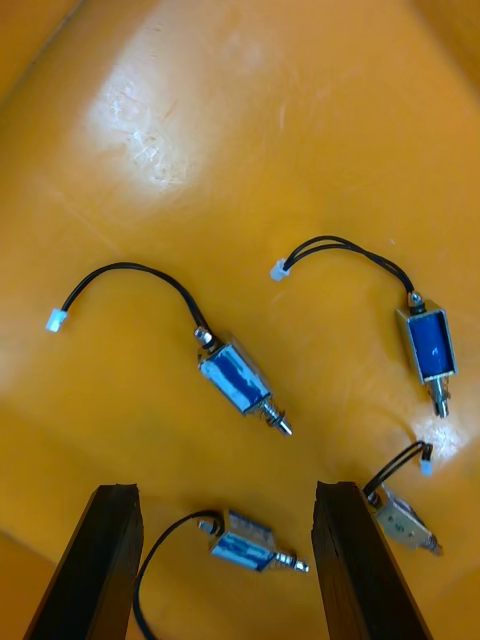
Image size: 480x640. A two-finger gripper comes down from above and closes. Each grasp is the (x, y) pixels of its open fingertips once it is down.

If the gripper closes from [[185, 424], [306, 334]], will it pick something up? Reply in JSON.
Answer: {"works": true}

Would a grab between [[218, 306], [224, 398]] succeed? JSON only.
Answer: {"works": false, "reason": "finger_hits_object"}

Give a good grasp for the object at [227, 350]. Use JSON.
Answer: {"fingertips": [[184, 382], [260, 324]]}

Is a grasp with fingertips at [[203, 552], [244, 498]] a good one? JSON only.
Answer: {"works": true}

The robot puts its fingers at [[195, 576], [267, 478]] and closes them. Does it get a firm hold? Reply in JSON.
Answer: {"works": true}

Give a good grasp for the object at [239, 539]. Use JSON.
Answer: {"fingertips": [[213, 559], [257, 501]]}

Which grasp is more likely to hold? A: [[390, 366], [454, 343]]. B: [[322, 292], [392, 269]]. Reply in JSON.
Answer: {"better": "A", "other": "misses"}

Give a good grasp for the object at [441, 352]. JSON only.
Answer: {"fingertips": [[380, 368], [463, 341]]}

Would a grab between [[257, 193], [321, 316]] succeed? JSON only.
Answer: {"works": true}

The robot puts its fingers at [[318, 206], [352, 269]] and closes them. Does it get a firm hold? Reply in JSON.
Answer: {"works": false, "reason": "misses"}

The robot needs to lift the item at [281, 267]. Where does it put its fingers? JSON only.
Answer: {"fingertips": [[272, 225], [312, 285]]}

